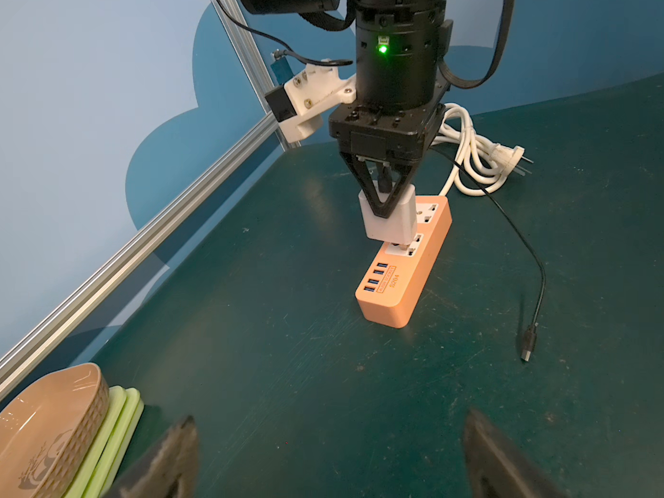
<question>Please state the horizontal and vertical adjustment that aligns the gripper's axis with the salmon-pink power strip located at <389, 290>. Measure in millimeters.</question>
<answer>It's 57mm right and 92mm down in the gripper's frame.</answer>
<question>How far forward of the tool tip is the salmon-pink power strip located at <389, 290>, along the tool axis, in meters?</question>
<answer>Approximately 0.18m.</answer>
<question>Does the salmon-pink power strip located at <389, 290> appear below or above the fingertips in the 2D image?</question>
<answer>In the 2D image, the salmon-pink power strip located at <389, 290> is above the fingertips.</answer>
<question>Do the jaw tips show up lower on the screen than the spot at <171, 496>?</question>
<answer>No.</answer>
